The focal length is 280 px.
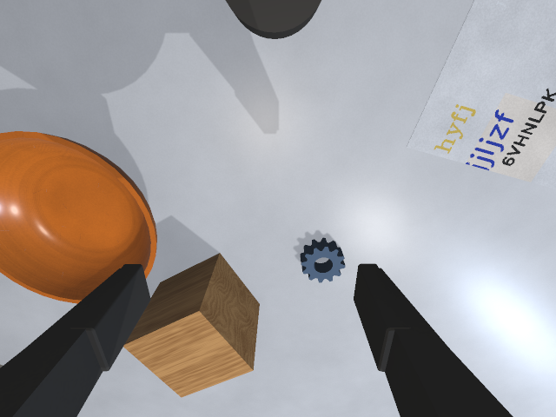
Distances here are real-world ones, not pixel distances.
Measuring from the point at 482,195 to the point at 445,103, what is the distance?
6.4 cm

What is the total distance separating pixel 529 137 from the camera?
0.155 m

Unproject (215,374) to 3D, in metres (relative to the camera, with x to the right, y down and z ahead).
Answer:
(-0.037, 0.098, 0.162)

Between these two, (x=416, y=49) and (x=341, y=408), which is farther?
(x=341, y=408)

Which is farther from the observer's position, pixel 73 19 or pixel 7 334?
pixel 7 334

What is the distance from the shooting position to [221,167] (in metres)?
0.164

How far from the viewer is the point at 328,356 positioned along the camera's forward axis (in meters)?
0.232

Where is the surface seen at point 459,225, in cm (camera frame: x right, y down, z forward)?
(11.7, 1.1, 17.9)

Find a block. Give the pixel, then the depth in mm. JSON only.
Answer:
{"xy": [198, 328], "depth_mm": 147}

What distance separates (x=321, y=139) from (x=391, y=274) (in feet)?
0.361

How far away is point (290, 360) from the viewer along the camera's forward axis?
234mm

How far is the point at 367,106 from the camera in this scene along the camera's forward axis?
5.86 inches

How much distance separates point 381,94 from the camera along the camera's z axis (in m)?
0.146

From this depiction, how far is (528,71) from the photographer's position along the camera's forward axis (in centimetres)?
14.1

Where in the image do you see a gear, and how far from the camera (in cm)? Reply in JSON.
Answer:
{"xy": [324, 267], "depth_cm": 18.8}

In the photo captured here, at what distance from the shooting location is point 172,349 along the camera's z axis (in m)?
0.154

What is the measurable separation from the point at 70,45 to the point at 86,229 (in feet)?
0.346

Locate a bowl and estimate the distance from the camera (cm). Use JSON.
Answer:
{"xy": [68, 216], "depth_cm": 17.4}

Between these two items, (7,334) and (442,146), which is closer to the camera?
(442,146)

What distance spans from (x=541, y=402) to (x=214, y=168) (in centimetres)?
36.0
